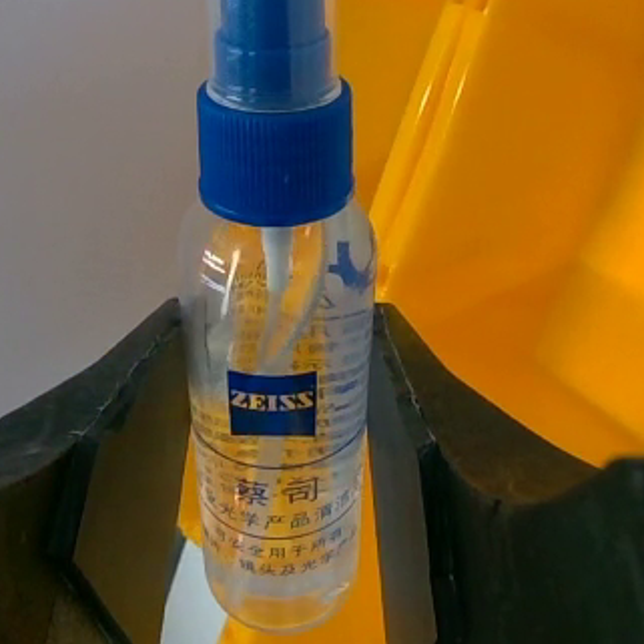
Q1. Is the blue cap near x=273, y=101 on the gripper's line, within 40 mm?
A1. No.

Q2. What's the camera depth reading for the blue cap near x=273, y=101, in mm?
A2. 109 mm.

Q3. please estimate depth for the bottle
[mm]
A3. 115 mm.

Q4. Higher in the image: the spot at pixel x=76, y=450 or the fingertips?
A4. The fingertips.

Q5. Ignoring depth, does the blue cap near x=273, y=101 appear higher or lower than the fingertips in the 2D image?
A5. Higher.

